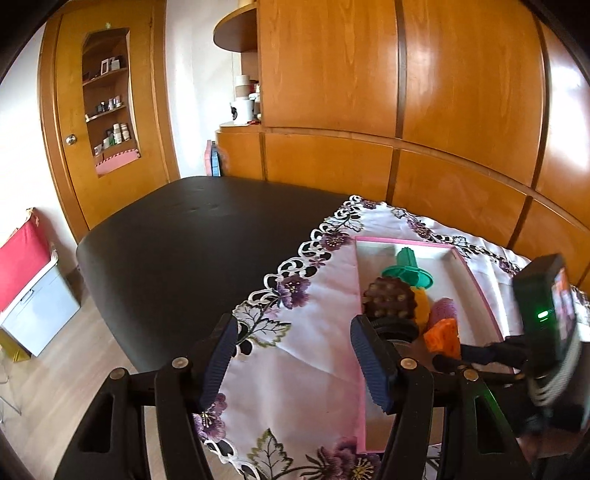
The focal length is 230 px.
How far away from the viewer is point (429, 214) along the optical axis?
0.50 meters

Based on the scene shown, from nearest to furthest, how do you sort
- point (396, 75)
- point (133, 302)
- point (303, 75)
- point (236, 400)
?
1. point (236, 400)
2. point (133, 302)
3. point (396, 75)
4. point (303, 75)

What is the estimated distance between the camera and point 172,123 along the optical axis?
4.541 feet

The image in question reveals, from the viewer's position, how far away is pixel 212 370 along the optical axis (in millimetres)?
72

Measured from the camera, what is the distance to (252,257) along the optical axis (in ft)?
1.21

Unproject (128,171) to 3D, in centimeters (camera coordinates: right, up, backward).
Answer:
(-123.3, 64.8, -127.3)

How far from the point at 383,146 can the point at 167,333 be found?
1.867ft

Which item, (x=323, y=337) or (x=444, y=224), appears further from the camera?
(x=444, y=224)

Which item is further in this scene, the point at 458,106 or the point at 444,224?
the point at 444,224

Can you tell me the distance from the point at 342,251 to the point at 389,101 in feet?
1.23

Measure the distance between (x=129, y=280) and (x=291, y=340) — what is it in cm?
31.1

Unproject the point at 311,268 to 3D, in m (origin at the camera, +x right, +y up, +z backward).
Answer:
(0.027, -0.016, -0.337)

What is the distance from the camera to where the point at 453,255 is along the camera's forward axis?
12.54 inches

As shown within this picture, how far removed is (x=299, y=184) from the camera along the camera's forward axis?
2.109 ft

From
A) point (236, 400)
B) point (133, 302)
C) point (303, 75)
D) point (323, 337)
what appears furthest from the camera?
point (303, 75)

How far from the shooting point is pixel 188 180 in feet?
2.51

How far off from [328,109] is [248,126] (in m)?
0.28

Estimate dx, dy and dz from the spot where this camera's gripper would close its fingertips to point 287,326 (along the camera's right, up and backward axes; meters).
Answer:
(-0.007, -0.045, -0.128)

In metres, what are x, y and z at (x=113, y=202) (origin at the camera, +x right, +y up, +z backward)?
(-1.325, 0.409, -1.251)

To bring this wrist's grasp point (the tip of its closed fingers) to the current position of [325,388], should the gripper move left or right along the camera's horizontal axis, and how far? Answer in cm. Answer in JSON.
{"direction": "right", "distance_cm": 3.2}

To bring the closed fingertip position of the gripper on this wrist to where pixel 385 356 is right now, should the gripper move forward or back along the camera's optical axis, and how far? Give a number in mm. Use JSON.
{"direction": "back", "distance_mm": 54}

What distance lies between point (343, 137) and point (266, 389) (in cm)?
55.4

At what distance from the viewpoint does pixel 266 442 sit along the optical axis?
15.2 centimetres

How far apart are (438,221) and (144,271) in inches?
26.45

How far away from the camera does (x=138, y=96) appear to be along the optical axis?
1.05 m

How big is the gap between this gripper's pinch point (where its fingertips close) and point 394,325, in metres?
0.12

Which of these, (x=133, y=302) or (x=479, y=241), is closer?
(x=133, y=302)
